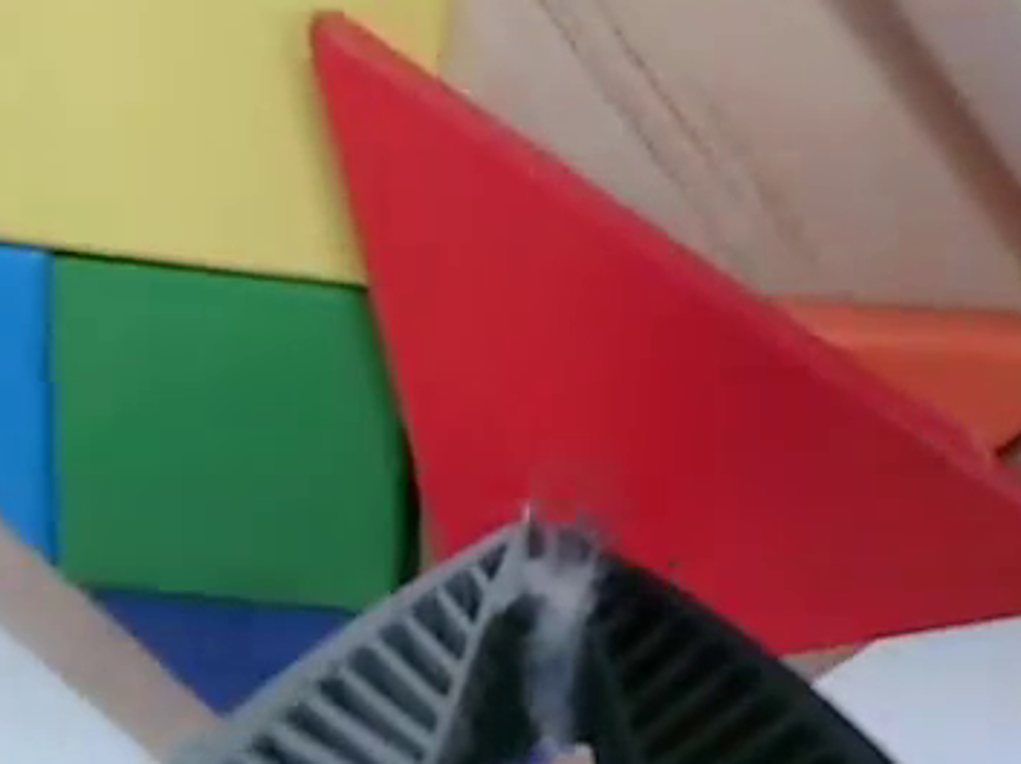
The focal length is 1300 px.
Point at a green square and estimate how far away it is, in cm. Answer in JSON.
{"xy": [218, 423], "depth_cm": 13.3}
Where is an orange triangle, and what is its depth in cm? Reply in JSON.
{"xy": [984, 366], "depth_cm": 13.1}
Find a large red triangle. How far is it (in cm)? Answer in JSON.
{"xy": [652, 409], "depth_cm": 12.7}
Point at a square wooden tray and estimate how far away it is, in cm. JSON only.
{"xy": [1013, 105], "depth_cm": 12.8}
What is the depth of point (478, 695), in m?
0.105
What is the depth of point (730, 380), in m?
0.126
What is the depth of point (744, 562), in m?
0.133
